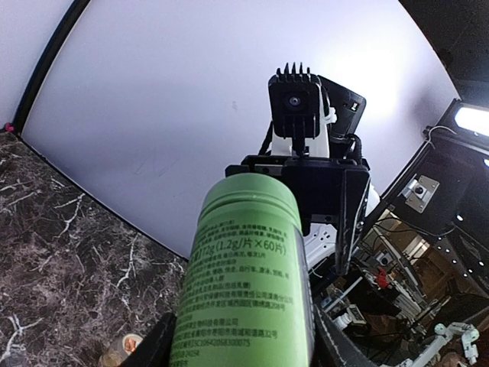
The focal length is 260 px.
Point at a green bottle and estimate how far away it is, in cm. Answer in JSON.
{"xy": [245, 315], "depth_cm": 6.5}
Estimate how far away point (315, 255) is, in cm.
51.1
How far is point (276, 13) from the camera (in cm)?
53.6
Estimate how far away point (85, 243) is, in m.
0.47
